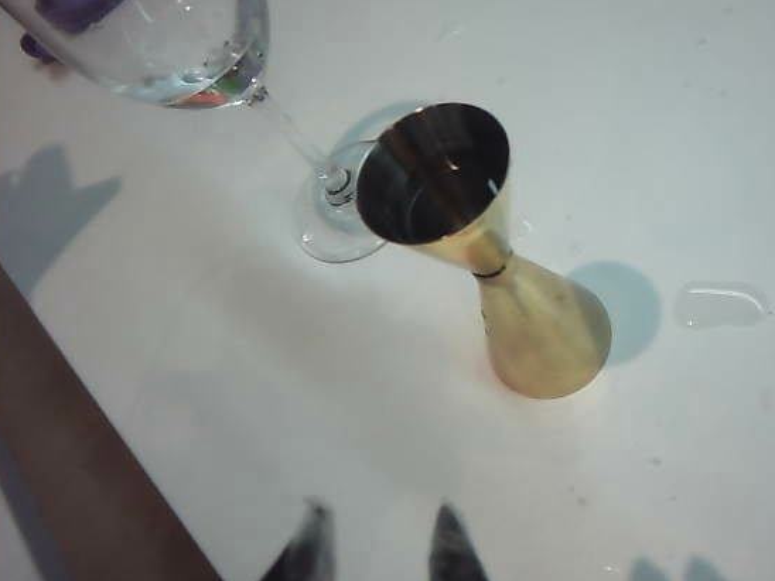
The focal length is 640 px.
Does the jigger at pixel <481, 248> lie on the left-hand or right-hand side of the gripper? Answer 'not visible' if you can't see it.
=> right
